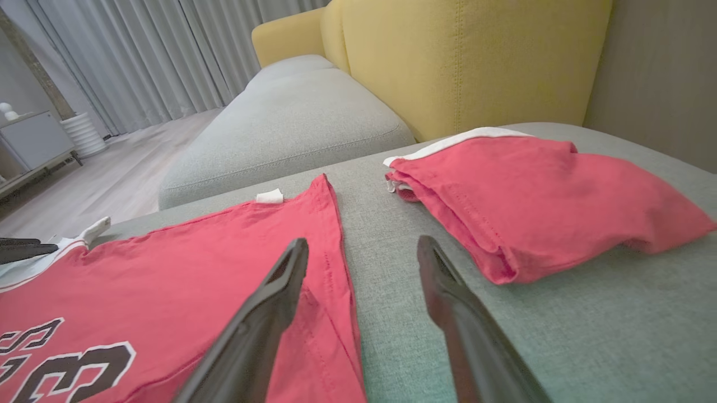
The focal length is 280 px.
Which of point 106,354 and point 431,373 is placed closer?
point 431,373

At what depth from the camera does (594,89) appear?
1.650ft

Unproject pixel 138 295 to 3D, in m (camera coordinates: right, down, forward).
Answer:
(-0.167, 0.054, 0.204)

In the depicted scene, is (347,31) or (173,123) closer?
(347,31)

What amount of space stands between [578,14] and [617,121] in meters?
0.20

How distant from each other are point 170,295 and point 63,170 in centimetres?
330.4

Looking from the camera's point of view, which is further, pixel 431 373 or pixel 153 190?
pixel 153 190

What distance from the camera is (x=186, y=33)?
2.79 meters

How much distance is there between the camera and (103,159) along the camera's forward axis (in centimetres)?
231.4

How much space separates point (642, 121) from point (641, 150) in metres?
0.24

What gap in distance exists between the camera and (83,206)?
1.50 metres

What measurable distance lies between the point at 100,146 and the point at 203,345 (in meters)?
3.53

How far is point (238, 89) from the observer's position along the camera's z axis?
316.4 centimetres

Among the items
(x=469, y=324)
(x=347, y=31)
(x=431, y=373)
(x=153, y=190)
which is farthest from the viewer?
(x=153, y=190)

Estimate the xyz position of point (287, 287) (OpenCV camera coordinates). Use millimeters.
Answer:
(-22, 20, 85)

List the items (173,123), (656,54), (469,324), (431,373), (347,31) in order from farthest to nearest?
(173,123) → (347,31) → (656,54) → (431,373) → (469,324)

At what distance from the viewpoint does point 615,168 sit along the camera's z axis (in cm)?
19.8

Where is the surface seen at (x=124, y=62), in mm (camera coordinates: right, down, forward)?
(-2500, -1719, 2812)

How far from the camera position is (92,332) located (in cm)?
18.4

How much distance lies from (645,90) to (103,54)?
4.20m

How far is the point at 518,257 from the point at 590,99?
0.57 meters

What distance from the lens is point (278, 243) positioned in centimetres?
22.5

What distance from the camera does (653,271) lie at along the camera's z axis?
0.501ft
